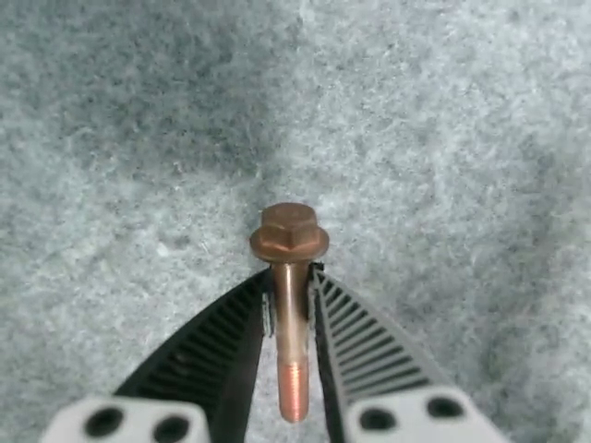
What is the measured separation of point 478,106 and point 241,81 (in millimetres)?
100

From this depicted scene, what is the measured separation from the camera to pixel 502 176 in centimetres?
18.1

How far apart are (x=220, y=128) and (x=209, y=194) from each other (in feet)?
0.084

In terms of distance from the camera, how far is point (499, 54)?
17.6cm

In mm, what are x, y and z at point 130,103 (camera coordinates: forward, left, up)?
(155, 61, 44)

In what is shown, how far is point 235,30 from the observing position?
0.159 metres

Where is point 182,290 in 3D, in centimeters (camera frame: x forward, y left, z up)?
(16.3, 4.4, -2.7)

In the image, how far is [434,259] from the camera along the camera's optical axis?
0.179 metres

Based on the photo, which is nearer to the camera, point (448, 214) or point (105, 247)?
point (105, 247)

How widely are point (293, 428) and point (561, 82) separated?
189 mm

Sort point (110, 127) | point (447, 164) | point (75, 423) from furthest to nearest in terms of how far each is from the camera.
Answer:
point (447, 164), point (110, 127), point (75, 423)

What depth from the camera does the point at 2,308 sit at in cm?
15.3

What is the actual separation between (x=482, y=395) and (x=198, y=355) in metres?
0.149

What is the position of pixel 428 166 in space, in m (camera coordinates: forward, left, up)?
(0.175, -0.055, 0.023)

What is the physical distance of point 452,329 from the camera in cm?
18.2

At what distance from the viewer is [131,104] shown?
15.5cm

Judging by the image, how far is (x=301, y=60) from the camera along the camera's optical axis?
164 millimetres

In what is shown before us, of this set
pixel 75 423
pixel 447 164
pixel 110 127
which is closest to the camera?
pixel 75 423

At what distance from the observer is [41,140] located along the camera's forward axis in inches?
5.95

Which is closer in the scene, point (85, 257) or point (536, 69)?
point (85, 257)

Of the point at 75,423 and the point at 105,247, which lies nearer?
the point at 75,423

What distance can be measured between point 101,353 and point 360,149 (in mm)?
129

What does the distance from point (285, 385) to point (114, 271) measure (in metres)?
0.079
